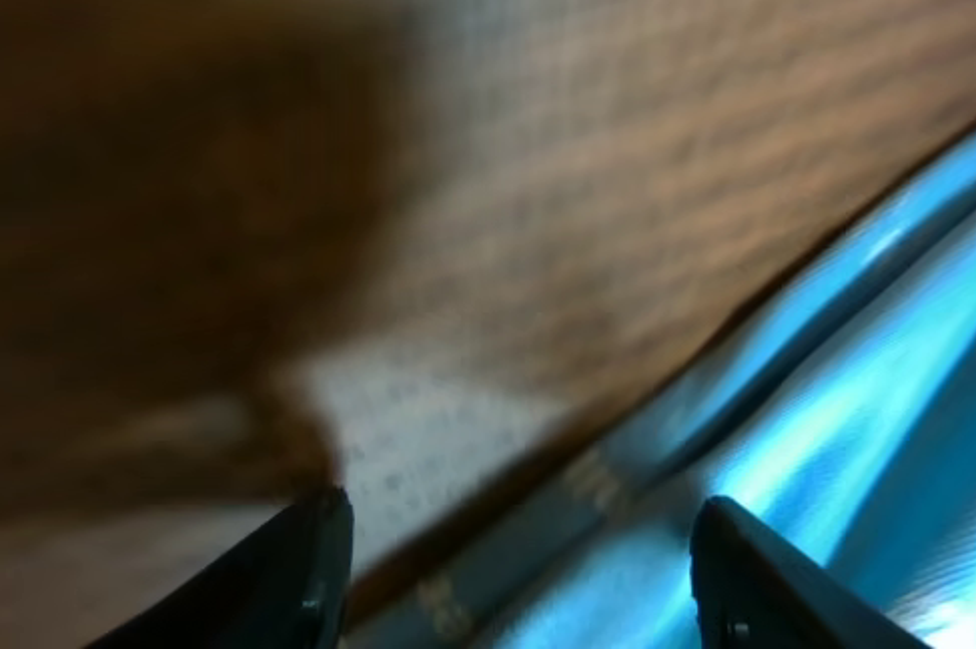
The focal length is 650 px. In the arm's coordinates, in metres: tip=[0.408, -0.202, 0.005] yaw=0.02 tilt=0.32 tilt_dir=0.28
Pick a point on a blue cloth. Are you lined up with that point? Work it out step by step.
Blue cloth: pixel (918, 415)
Where the gripper would land: (498, 469)
Error right in the image ≈ 0.078 m
Error up in the image ≈ 0.001 m
Image right, in the arm's axes = (cos(yaw), sin(yaw)) = (cos(0.02), sin(0.02)) = (1.000, 0.020)
Image up, in the arm's axes = (-sin(yaw), cos(yaw)) = (-0.020, 1.000)
Move = error right * image right + error up * image up = 0.078 * (1.000, 0.020) + 0.001 * (-0.020, 1.000) = (0.078, 0.003) m
Goal = tip + move = (0.408, -0.202) + (0.078, 0.003) = (0.486, -0.199) m
Length of the move = sqrt(0.078^2 + 0.003^2) = 0.078 m
Lined up (within 0.02 m)? 0.078 >= 0.02, so no
